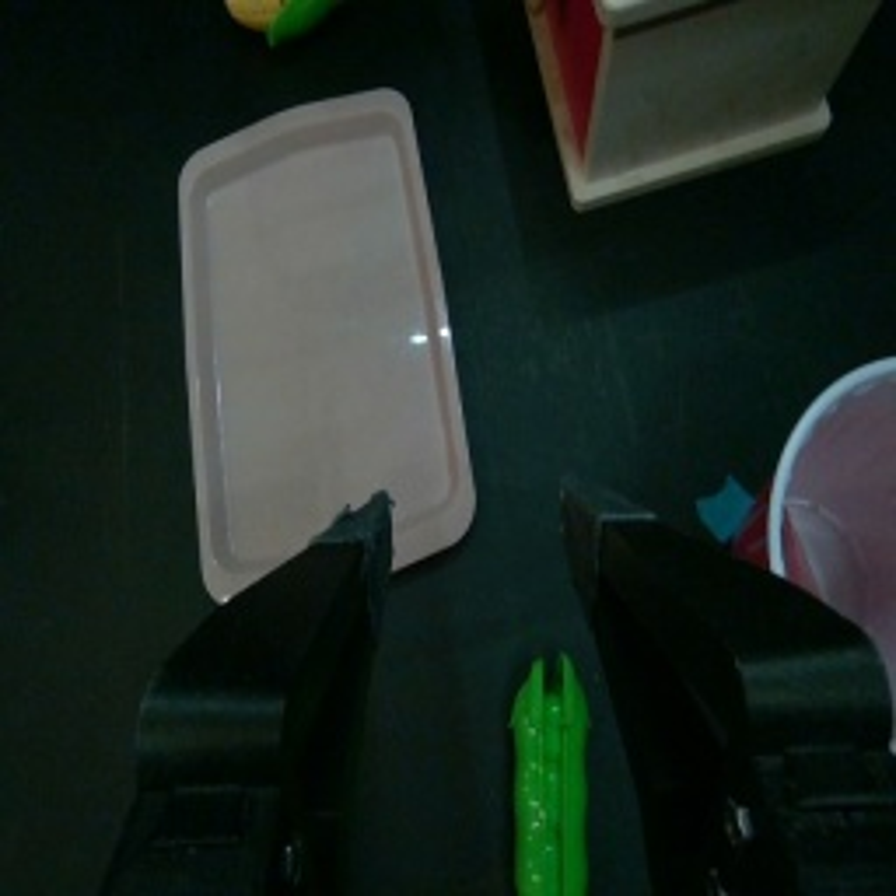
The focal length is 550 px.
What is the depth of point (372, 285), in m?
0.305
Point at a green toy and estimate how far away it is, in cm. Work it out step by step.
Location: (547, 722)
Opposite edges: (516, 775), (586, 775)
Size in pixels = 586 − 516 = 70 px
Physical size ≈ 2.9 cm
Distance = focal length × physical size ÷ size in pixels = 550 × 2.9 ÷ 70 = 22.8 cm
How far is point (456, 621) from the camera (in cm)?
26.1
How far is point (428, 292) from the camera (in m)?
0.297
